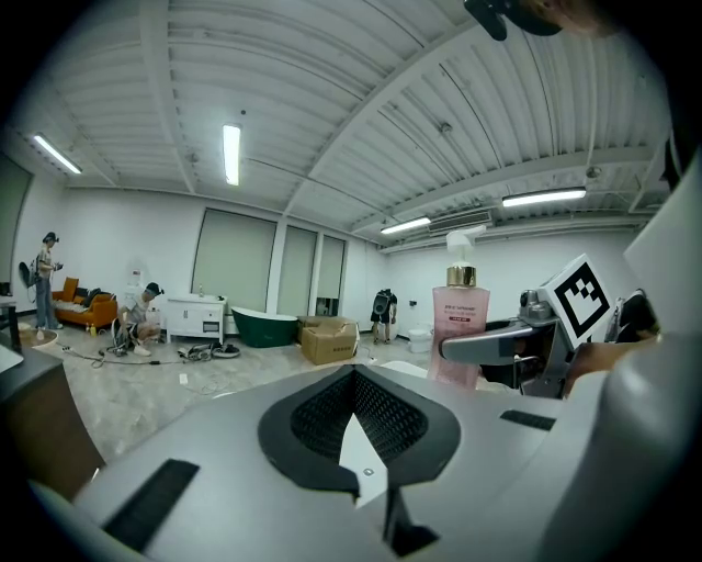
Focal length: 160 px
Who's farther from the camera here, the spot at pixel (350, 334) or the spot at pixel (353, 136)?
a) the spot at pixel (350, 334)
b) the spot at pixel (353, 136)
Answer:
a) the spot at pixel (350, 334)
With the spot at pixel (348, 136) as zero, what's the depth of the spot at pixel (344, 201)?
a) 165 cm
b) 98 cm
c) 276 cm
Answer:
a) 165 cm
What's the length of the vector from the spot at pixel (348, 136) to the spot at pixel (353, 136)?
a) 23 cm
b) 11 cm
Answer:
a) 23 cm
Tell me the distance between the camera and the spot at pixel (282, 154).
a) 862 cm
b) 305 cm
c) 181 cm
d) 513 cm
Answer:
c) 181 cm
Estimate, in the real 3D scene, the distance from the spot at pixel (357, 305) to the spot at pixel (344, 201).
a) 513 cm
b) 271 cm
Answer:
b) 271 cm
